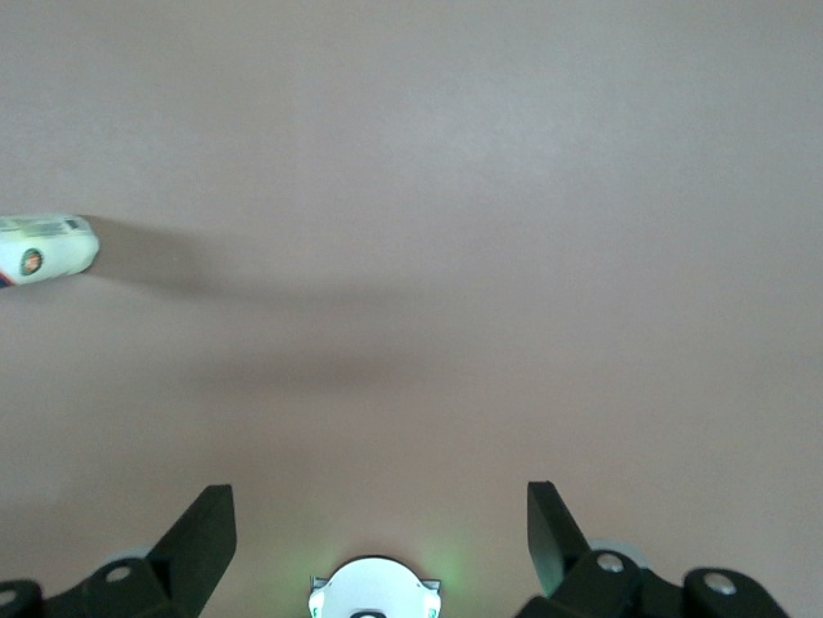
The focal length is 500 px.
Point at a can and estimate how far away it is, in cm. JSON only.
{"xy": [41, 245], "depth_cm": 50.6}
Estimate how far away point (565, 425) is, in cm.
66.3
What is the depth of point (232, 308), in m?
0.628
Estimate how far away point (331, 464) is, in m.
0.674
